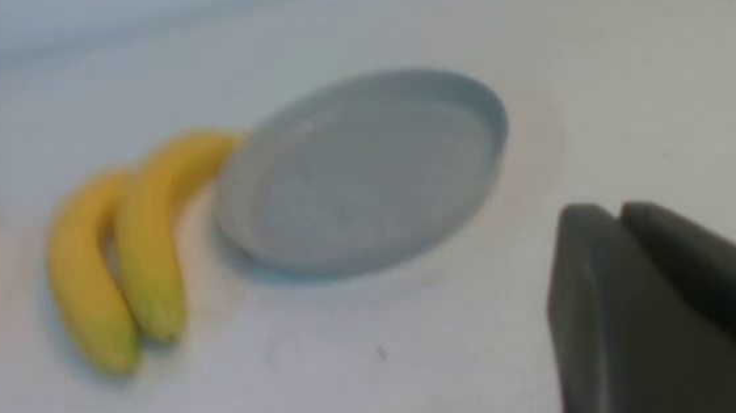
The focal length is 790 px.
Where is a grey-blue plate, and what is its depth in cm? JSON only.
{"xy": [373, 167], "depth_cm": 41.4}
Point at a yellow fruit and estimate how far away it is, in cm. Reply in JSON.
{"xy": [156, 272], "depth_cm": 35.2}
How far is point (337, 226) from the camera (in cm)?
38.3
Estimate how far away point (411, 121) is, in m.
0.436
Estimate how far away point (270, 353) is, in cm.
33.1
